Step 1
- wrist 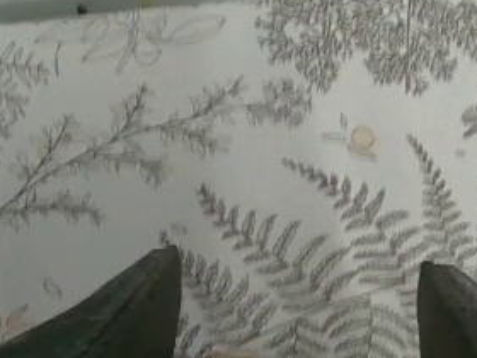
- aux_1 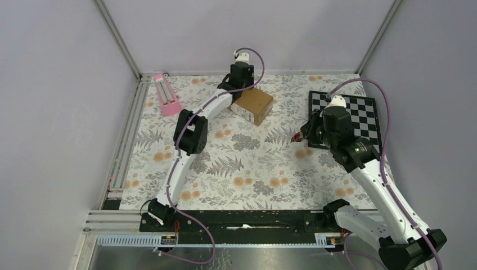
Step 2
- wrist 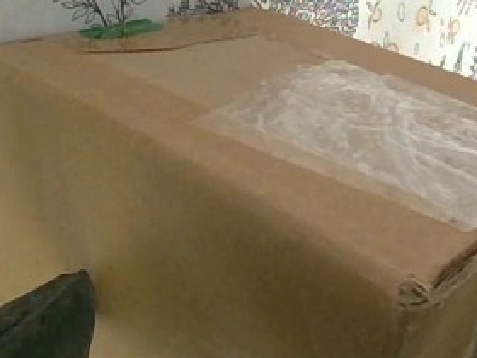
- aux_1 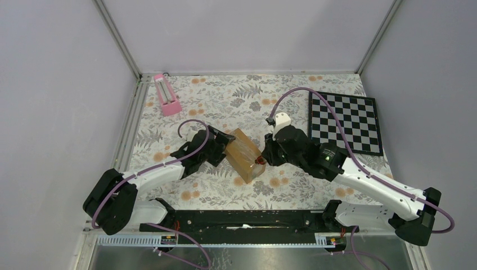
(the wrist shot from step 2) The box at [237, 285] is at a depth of 11.7 centimetres.
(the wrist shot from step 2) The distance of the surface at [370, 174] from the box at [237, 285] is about 2.9 centimetres.
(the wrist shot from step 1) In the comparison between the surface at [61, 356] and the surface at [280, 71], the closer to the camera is the surface at [61, 356].
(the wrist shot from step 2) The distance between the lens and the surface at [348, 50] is 19.1 centimetres.
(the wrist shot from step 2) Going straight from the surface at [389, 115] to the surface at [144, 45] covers 6.5 centimetres.
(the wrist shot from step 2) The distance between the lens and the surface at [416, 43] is 30.9 centimetres.
